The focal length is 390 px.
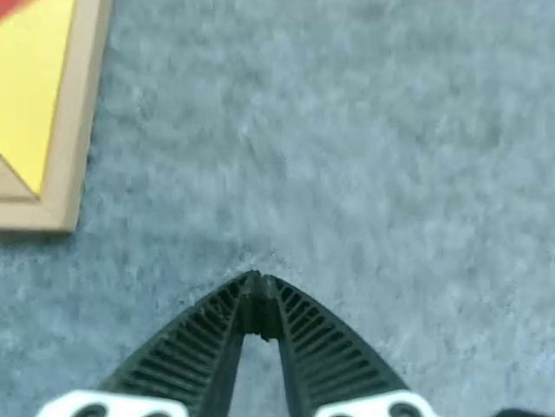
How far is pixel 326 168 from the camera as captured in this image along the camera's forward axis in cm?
14.7

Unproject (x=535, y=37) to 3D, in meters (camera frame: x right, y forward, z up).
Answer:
(0.103, 0.162, 0.071)

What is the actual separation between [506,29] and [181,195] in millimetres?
148

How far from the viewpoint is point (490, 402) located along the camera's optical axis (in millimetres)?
130

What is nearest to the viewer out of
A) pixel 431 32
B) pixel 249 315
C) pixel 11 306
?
pixel 249 315

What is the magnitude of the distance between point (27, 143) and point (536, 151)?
18.7 cm

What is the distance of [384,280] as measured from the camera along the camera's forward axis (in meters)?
0.138

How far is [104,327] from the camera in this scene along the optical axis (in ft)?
0.434

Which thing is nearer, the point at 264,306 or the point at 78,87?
the point at 264,306

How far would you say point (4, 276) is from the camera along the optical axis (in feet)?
0.444

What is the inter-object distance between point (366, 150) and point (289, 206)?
1.44 inches

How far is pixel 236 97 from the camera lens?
6.00 inches

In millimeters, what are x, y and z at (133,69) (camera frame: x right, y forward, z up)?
(-61, 155, 55)

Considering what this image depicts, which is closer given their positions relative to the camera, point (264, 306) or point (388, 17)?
point (264, 306)

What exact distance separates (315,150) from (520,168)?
0.078 metres

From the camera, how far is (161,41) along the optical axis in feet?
0.518

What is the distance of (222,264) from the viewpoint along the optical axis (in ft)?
0.452

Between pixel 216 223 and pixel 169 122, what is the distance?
4.4 cm

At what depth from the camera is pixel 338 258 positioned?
14.0 centimetres

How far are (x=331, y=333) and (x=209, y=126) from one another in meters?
0.091

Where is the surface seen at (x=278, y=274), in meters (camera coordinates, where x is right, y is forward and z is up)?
(-0.003, 0.138, -0.023)

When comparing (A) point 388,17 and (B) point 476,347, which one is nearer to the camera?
(B) point 476,347

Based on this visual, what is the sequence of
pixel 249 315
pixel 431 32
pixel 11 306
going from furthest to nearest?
pixel 431 32
pixel 11 306
pixel 249 315
